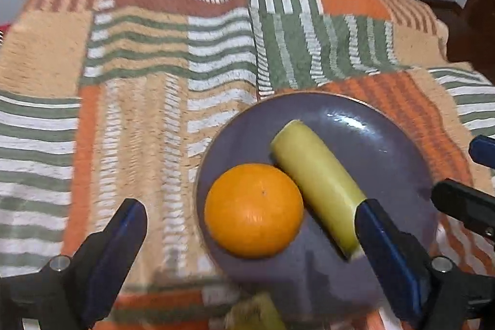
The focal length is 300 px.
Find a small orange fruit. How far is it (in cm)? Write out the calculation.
Location: (255, 208)
Edge pixels: (219, 176), (288, 244)
Span in pixels = √((288 - 219)² + (244 - 176)²) = 97 px
Real span ≈ 6.1 cm
Depth = focal length · real span / span in pixels = 300 · 6.1 / 97 = 18.9 cm
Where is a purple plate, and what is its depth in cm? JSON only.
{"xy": [309, 280], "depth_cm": 17.9}
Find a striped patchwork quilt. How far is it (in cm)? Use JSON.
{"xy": [163, 29], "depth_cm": 31.6}
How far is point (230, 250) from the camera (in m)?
0.18
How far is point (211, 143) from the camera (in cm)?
23.5
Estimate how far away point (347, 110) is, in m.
0.26
